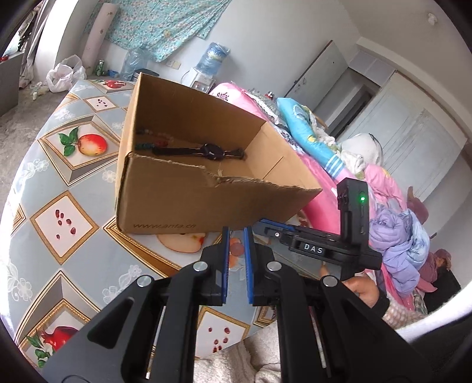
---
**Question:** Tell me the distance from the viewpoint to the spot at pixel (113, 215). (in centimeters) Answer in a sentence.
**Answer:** The spot at pixel (113, 215) has a depth from the camera of 17.5 cm.

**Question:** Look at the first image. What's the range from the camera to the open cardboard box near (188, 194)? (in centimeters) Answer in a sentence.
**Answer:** The distance between the lens and the open cardboard box near (188, 194) is 15.4 cm.

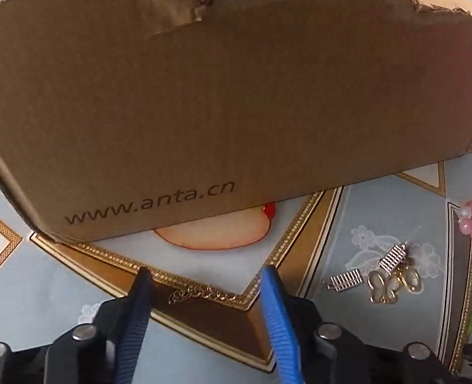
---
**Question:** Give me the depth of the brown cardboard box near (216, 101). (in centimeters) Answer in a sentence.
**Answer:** Along the camera's viewing axis, the brown cardboard box near (216, 101) is 9.8 cm out.

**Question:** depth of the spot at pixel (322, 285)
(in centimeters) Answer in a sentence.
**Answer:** The spot at pixel (322, 285) has a depth from the camera of 13.0 cm.

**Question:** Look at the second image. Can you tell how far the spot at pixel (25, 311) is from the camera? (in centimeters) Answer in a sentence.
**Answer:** From where the picture was taken, the spot at pixel (25, 311) is about 10.9 cm away.

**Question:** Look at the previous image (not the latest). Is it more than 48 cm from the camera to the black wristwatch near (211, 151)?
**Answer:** no

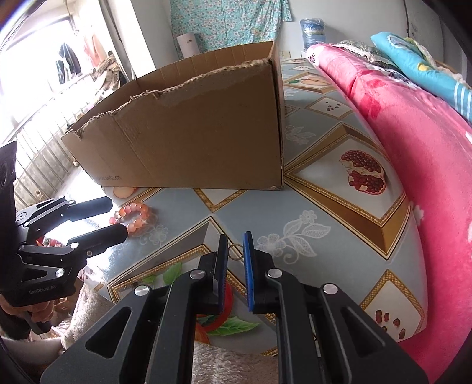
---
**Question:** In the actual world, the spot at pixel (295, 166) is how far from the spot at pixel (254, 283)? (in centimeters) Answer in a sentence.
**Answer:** Going straight from the spot at pixel (295, 166) to the spot at pixel (254, 283) covers 13.5 cm.

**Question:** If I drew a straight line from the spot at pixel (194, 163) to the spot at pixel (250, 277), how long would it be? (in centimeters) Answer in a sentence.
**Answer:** Measured in 3D, the distance from the spot at pixel (194, 163) to the spot at pixel (250, 277) is 11.2 cm.

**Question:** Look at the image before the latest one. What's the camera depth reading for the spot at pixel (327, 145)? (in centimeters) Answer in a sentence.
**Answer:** The depth at the spot at pixel (327, 145) is 13.5 cm.

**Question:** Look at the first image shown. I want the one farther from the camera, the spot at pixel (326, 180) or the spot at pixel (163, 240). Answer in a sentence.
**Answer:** Ranking the spot at pixel (326, 180) and the spot at pixel (163, 240) by depth, the farther comes out as the spot at pixel (326, 180).

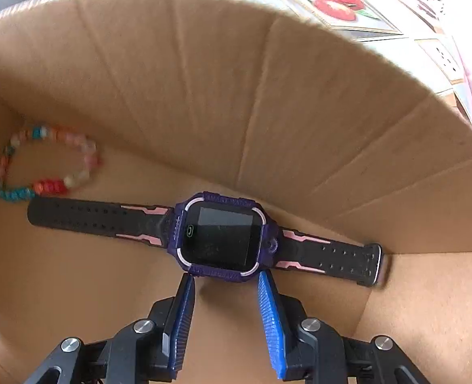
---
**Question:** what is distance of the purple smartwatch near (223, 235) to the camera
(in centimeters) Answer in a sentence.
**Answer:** From the viewpoint of this photo, the purple smartwatch near (223, 235) is 11.6 cm away.

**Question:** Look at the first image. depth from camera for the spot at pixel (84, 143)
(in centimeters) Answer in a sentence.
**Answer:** Seen from the camera, the spot at pixel (84, 143) lies at a depth of 20.0 cm.

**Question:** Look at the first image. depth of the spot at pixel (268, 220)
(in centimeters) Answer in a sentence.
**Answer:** The distance between the camera and the spot at pixel (268, 220) comes out to 25.3 cm.

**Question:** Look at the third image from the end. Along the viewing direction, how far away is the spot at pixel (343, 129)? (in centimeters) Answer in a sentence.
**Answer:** The z-distance from the camera to the spot at pixel (343, 129) is 13.0 cm.

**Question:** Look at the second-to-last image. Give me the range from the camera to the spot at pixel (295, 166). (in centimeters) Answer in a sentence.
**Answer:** The spot at pixel (295, 166) has a depth from the camera of 17.8 cm.

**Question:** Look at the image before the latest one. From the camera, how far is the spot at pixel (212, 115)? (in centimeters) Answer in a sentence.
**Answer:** The z-distance from the camera to the spot at pixel (212, 115) is 11.4 cm.

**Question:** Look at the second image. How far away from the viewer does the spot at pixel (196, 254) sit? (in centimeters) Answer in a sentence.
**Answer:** In camera coordinates, the spot at pixel (196, 254) has a depth of 13.7 cm.

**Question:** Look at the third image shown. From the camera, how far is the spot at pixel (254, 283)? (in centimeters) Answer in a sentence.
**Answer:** The camera sees the spot at pixel (254, 283) at a depth of 7.6 cm.

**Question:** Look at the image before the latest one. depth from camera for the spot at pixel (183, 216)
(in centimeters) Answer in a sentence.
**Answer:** The spot at pixel (183, 216) lies at roughly 17.1 cm from the camera.

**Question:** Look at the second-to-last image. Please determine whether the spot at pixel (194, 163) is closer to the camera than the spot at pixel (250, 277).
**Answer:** no

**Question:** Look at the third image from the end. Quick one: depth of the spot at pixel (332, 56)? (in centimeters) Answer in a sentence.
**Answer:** The z-distance from the camera to the spot at pixel (332, 56) is 9.7 cm.

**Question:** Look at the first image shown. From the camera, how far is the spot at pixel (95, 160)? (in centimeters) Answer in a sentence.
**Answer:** From where the picture was taken, the spot at pixel (95, 160) is about 19.9 cm away.

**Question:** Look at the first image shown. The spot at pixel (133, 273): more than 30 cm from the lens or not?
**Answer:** no

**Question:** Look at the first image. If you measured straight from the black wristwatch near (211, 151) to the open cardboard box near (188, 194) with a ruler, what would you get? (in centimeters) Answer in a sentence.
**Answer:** The actual distance between the black wristwatch near (211, 151) and the open cardboard box near (188, 194) is close to 22.4 cm.

